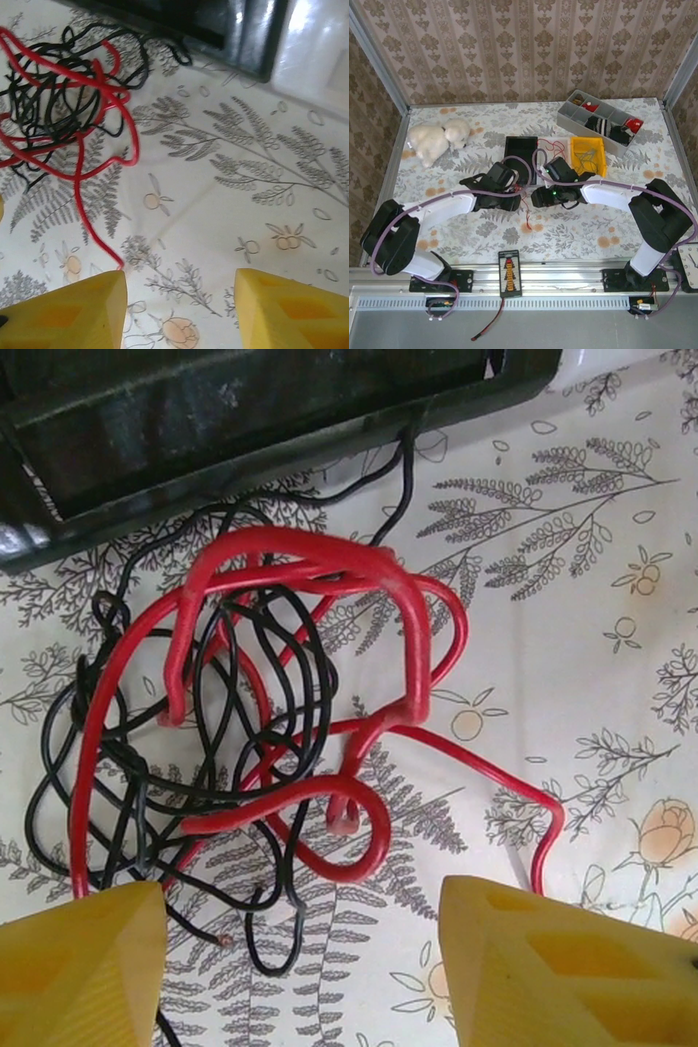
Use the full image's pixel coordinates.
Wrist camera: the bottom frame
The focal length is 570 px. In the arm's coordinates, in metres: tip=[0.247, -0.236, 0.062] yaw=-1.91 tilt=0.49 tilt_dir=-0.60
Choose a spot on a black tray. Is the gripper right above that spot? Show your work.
Black tray: at (184, 438)
Spot straight below the gripper: (274, 845)
Error right in the image ≈ -0.019 m
Error up in the image ≈ 0.082 m
Image right, in the arm's axes = (cos(yaw), sin(yaw)) = (cos(-1.91), sin(-1.91)) = (-0.333, -0.943)
Image up, in the arm's axes = (-sin(yaw), cos(yaw)) = (0.943, -0.333)
Move = error right * image right + error up * image up = -0.019 * (-0.333, -0.943) + 0.082 * (0.943, -0.333) = (0.084, -0.009) m
Goal = tip + move = (0.247, -0.236) + (0.084, -0.009) = (0.331, -0.245) m
Distance to move = sqrt(0.084^2 + (-0.009)^2) = 0.084 m
Lined up (within 0.02 m)? 0.084 >= 0.02, so no
